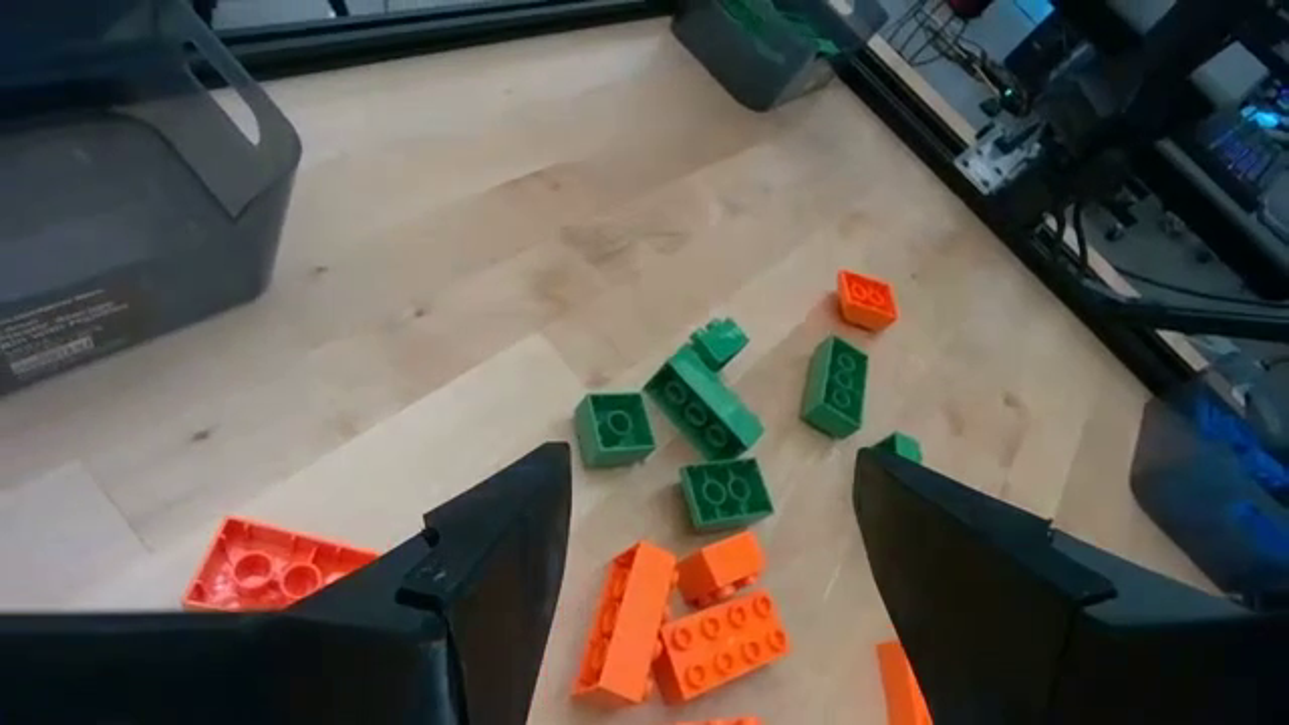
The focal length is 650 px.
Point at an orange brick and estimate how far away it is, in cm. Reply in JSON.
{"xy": [728, 641], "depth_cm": 30.0}
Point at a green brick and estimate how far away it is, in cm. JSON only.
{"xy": [838, 363], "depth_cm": 43.5}
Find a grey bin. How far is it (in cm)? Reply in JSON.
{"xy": [146, 188], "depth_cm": 30.5}
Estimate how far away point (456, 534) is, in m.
0.073
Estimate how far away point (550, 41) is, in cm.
50.8
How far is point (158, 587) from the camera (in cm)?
23.3
